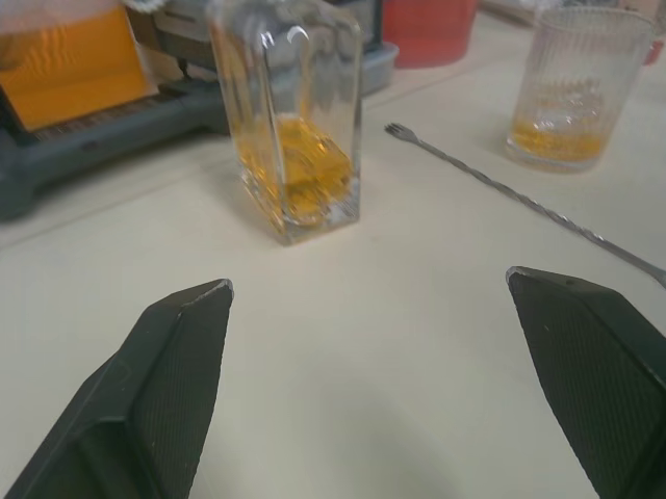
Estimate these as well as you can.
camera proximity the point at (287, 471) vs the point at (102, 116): point at (287, 471)
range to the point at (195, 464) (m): 0.072
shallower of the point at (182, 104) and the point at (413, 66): point at (182, 104)
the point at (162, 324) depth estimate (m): 0.071
